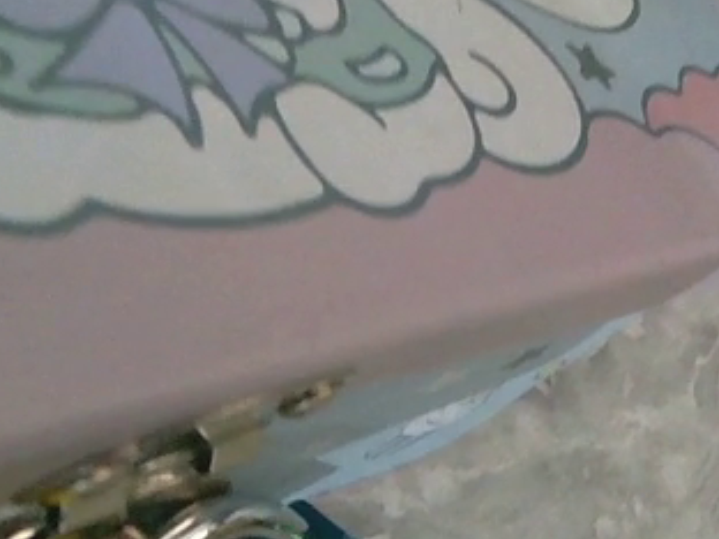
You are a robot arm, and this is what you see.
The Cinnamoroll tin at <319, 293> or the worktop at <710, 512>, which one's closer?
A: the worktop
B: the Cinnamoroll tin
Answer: B
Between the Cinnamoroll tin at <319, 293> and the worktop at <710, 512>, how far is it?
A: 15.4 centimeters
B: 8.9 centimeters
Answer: A
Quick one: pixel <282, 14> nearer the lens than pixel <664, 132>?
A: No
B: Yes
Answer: B
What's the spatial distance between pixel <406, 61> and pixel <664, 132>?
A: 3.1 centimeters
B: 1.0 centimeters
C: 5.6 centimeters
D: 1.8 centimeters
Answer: A
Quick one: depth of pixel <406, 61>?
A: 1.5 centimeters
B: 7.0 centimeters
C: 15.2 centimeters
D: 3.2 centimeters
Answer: B
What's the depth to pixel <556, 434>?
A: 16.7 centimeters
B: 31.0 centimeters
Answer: A
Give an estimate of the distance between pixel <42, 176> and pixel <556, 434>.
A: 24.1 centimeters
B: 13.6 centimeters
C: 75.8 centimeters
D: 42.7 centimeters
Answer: B
